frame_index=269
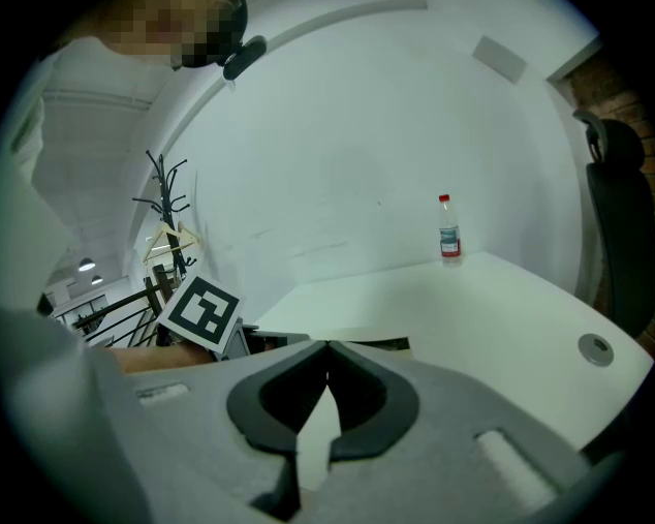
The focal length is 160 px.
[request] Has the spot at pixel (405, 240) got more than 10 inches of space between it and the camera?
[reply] Yep
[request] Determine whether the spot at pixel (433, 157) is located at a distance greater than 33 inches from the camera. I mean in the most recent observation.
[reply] Nope
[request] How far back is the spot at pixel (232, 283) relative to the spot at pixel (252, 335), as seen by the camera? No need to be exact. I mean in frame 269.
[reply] Estimated 30 inches.
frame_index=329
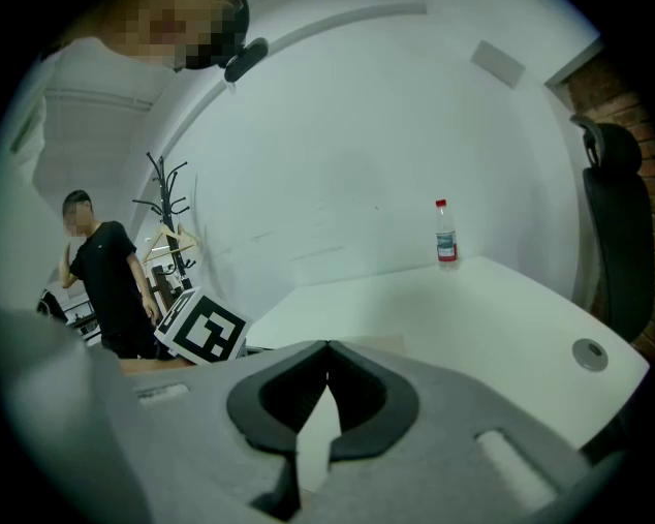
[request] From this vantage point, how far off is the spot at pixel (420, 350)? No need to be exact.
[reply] About 9 inches.
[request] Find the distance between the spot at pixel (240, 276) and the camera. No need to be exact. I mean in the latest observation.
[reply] 35 inches from the camera.
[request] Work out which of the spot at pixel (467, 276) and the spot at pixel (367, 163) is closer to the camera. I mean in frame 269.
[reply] The closer one is the spot at pixel (467, 276).
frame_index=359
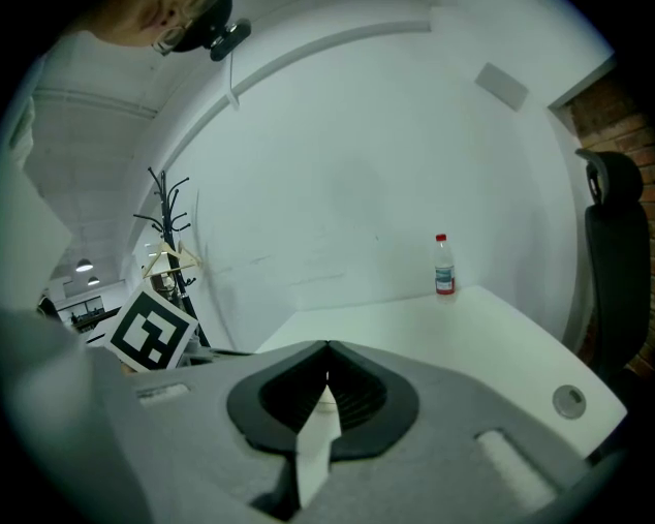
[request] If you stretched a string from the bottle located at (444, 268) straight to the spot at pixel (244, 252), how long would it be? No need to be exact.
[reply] Straight line: 36 inches.
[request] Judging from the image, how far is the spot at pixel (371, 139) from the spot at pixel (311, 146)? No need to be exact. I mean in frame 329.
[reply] Straight line: 10 inches.
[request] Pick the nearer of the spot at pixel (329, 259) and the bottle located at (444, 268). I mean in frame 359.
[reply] The bottle located at (444, 268) is nearer the lens.
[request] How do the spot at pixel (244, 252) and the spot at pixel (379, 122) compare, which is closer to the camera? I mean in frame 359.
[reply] That would be the spot at pixel (379, 122).
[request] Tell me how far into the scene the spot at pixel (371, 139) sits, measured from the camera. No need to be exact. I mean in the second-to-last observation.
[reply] I'd say 20 inches.
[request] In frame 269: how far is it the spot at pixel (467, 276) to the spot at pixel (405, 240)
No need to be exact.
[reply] Looks like 10 inches.
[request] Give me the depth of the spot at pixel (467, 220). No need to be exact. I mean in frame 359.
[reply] Looks like 18 inches.
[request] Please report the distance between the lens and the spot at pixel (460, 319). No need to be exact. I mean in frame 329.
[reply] Somewhere near 10 inches.
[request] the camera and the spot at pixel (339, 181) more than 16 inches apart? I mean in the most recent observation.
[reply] Yep
